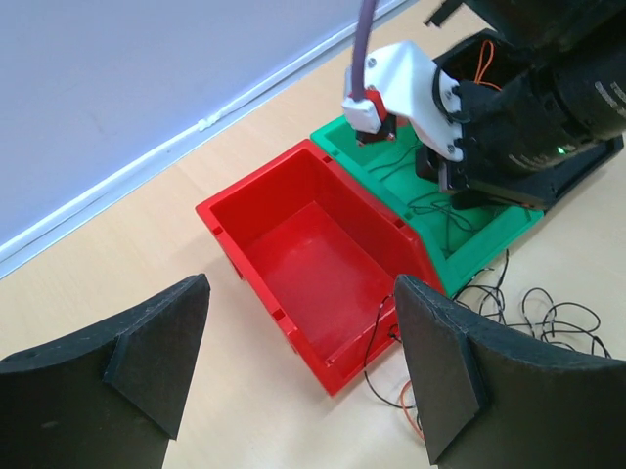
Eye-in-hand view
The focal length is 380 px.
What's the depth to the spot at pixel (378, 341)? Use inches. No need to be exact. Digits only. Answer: 11
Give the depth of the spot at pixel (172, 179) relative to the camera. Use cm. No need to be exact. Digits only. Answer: 44
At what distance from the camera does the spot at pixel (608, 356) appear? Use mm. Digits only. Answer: 294
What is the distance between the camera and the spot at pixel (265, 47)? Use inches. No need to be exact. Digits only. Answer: 20
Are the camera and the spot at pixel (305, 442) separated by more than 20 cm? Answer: yes
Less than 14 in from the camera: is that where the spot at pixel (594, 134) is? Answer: yes
